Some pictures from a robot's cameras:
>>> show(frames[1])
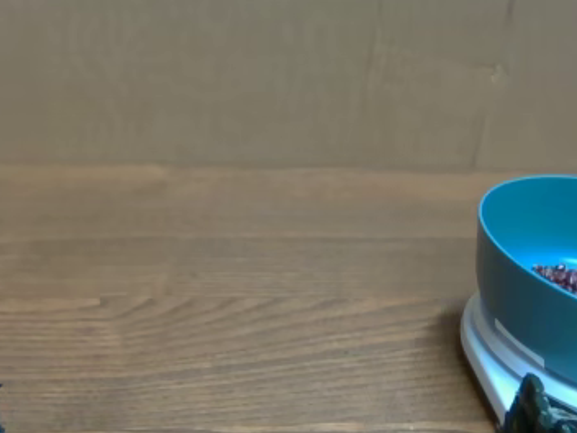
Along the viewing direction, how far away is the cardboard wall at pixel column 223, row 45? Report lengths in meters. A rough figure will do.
In this image, the depth of the cardboard wall at pixel column 223, row 45 is roughly 0.56 metres.

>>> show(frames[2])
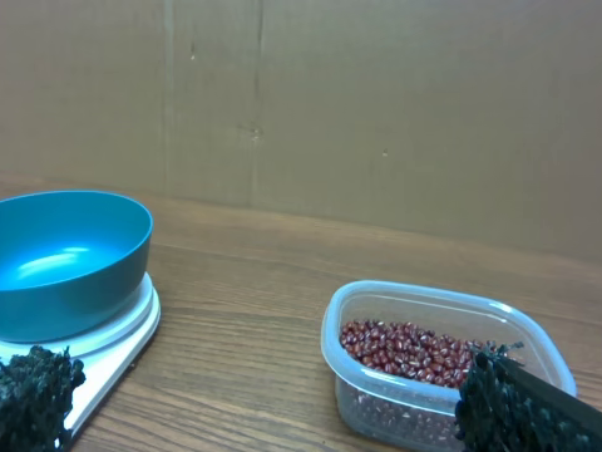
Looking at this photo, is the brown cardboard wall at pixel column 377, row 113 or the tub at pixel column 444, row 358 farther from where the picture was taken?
Of the two, the brown cardboard wall at pixel column 377, row 113 and the tub at pixel column 444, row 358, the farther is the brown cardboard wall.

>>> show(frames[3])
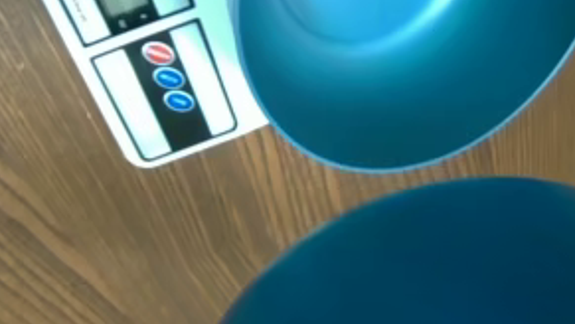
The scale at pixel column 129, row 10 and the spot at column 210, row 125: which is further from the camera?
Seen from the camera, of the scale at pixel column 129, row 10 and the spot at column 210, row 125 the further one is the spot at column 210, row 125.

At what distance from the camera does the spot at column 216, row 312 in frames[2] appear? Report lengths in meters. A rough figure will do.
The photo places the spot at column 216, row 312 in frames[2] at a depth of 0.40 metres.

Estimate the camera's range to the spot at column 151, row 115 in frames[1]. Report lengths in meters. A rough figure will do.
The range from the camera to the spot at column 151, row 115 in frames[1] is 0.59 metres.

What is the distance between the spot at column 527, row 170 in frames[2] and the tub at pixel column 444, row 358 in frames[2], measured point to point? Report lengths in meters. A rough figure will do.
Going straight from the spot at column 527, row 170 in frames[2] to the tub at pixel column 444, row 358 in frames[2] covers 0.36 metres.

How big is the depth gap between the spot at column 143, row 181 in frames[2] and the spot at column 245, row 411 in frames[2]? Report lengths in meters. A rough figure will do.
How much farther the spot at column 143, row 181 in frames[2] is than the spot at column 245, row 411 in frames[2] from the camera: 0.36 metres.

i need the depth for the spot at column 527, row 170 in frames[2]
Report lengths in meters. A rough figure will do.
From the lens, the spot at column 527, row 170 in frames[2] is about 0.56 metres away.

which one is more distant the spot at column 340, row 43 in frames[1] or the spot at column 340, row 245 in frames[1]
Comparing the spot at column 340, row 43 in frames[1] with the spot at column 340, row 245 in frames[1], the object at greater depth is the spot at column 340, row 43 in frames[1].

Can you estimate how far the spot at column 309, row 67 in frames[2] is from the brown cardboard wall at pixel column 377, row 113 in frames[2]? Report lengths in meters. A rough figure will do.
The vector from the brown cardboard wall at pixel column 377, row 113 in frames[2] to the spot at column 309, row 67 in frames[2] has a length of 0.11 metres.

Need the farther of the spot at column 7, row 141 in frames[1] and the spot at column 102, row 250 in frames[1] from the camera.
Seen from the camera, of the spot at column 7, row 141 in frames[1] and the spot at column 102, row 250 in frames[1] the further one is the spot at column 7, row 141 in frames[1].

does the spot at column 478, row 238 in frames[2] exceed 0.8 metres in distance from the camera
No

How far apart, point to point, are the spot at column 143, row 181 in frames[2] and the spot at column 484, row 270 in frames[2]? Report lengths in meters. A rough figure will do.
In the real scene, the spot at column 143, row 181 in frames[2] and the spot at column 484, row 270 in frames[2] are separated by 0.53 metres, point to point.

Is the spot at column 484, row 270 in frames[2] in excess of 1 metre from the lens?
No

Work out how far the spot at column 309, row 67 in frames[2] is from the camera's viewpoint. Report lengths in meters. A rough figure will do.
The distance from the camera to the spot at column 309, row 67 in frames[2] is 0.55 metres.

